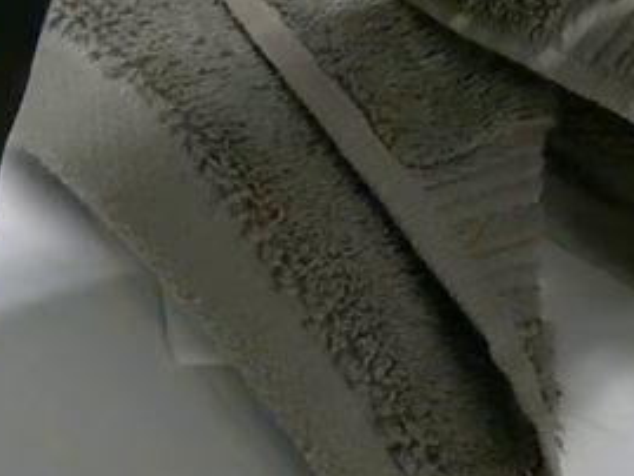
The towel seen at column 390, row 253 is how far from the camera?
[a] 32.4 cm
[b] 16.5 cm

b

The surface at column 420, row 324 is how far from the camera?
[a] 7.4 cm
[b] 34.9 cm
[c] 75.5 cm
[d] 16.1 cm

d

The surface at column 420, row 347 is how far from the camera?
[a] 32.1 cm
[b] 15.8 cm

b

